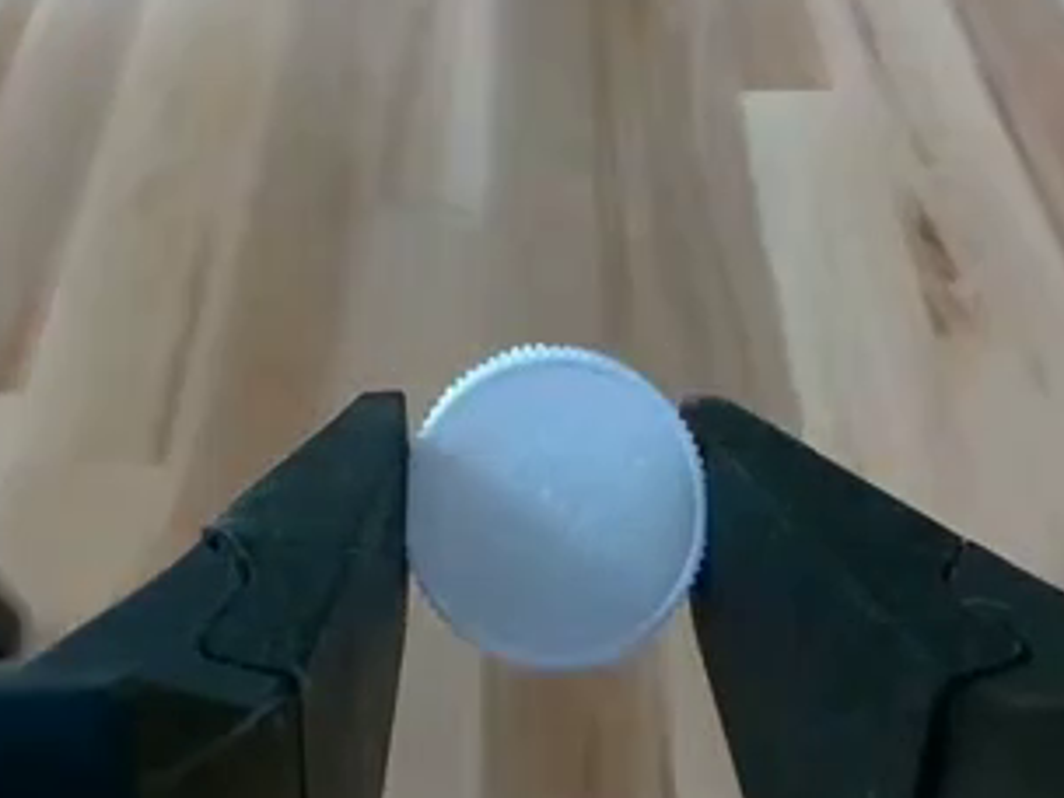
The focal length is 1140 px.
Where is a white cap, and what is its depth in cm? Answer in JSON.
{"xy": [558, 509], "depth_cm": 9.5}
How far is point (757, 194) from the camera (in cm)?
37.0
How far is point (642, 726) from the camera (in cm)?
26.3
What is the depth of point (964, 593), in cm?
6.8
